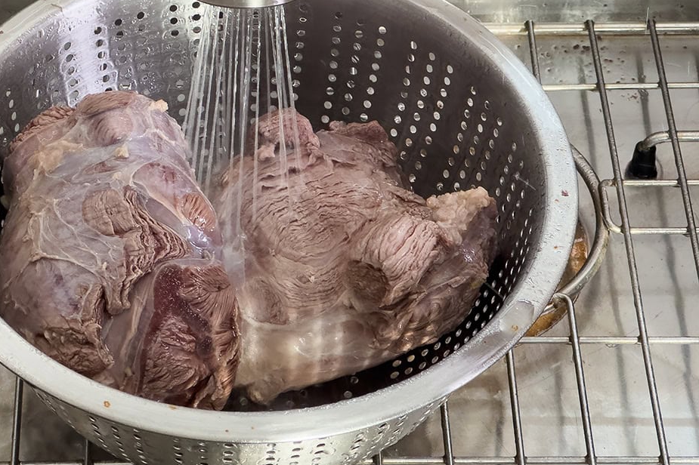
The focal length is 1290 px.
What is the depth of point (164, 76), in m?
0.649
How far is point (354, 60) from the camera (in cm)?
63.4
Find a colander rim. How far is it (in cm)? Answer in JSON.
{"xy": [236, 422], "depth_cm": 46.6}
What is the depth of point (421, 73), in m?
0.616
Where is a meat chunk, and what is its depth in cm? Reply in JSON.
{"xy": [117, 252], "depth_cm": 53.7}
